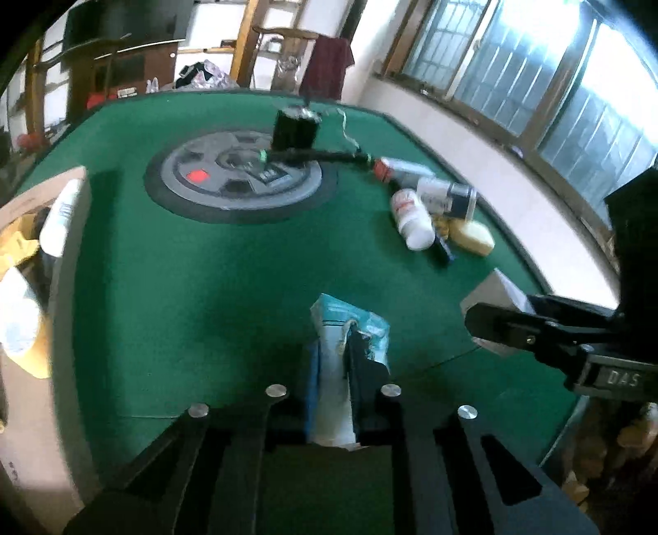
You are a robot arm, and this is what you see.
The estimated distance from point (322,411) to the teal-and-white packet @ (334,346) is 3 cm.
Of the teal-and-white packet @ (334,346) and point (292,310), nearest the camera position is the teal-and-white packet @ (334,346).
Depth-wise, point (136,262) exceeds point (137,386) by 4 cm.
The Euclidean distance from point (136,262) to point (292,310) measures 12 cm.
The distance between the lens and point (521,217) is 83 cm.
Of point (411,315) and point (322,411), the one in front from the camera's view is point (322,411).
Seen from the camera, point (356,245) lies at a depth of 22 cm.
